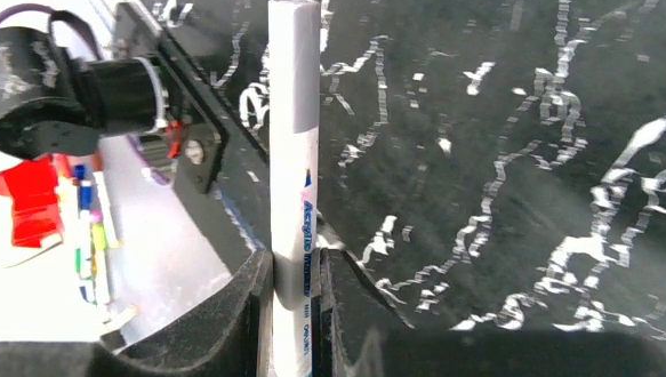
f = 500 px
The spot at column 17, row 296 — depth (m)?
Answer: 1.446 m
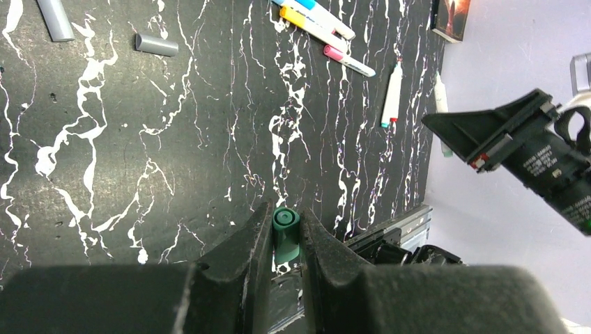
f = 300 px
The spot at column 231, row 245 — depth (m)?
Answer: 0.091 m
